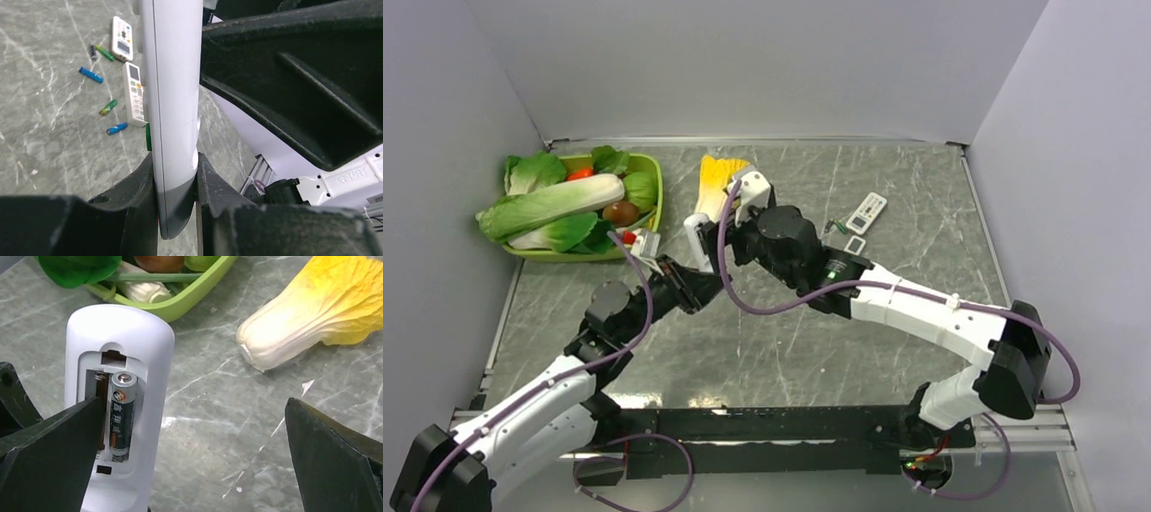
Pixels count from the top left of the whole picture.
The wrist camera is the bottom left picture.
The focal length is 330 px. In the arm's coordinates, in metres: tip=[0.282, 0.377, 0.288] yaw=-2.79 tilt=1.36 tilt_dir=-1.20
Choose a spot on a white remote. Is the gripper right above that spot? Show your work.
White remote: pixel (122, 338)
Going straight down, the gripper lands at: (216, 489)
Offset right in the picture ≈ -0.024 m
Offset up in the picture ≈ 0.016 m
Picture right, in the arm's axes = (cos(yaw), sin(yaw)) = (cos(-2.79), sin(-2.79)) = (-0.939, -0.344)
Picture up, in the arm's axes = (-sin(yaw), cos(yaw)) = (0.344, -0.939)
Move = offset right × picture right + offset up × picture up = -0.024 × (-0.939, -0.344) + 0.016 × (0.344, -0.939) = (0.028, -0.007) m
New position = tip + move = (0.282, 0.377) + (0.028, -0.007) = (0.310, 0.370) m
Length of the move = √(0.028² + (-0.007)²) = 0.029 m
Lined up (within 0.02 m)? 0.029 ≥ 0.02, so no
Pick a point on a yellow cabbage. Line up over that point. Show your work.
Yellow cabbage: pixel (332, 300)
Going straight down, the gripper lands at: (216, 489)
Offset right in the picture ≈ 0.145 m
Offset up in the picture ≈ 0.204 m
Picture right, in the arm's axes = (cos(yaw), sin(yaw)) = (cos(-2.79), sin(-2.79)) = (-0.939, -0.344)
Picture up, in the arm's axes = (-sin(yaw), cos(yaw)) = (0.344, -0.939)
Move = offset right × picture right + offset up × picture up = 0.145 × (-0.939, -0.344) + 0.204 × (0.344, -0.939) = (-0.066, -0.241) m
New position = tip + move = (0.282, 0.377) + (-0.066, -0.241) = (0.216, 0.136) m
Length of the move = √((-0.066)² + (-0.241)²) = 0.250 m
Lined up before the move (within 0.02 m)? 0.250 ≥ 0.02, so no
